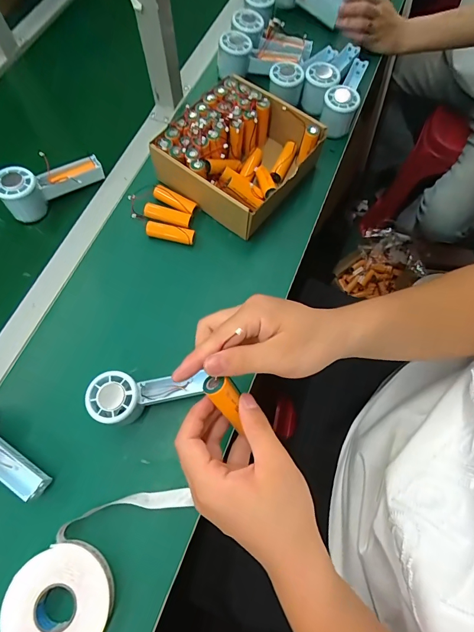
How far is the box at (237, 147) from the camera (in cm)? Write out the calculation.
Edges: (181, 111), (293, 190)
Physical span ≈ 21.0 cm
Span in pixels = sqrt((293 - 181)^2 + (190 - 111)^2) = 137 px
Focal length ≈ 360 px
Depth = focal length * physical span / span in pixels = 360 * 21.0 / 137 = 55.2 cm
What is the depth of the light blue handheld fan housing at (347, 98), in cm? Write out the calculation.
Edges: (354, 59), (336, 139)
Physical span ≈ 14.0 cm
Span in pixels = sqrt((354 - 336)^2 + (139 - 59)^2) = 82 px
Depth = focal length * physical span / span in pixels = 360 * 14.0 / 82 = 61.5 cm
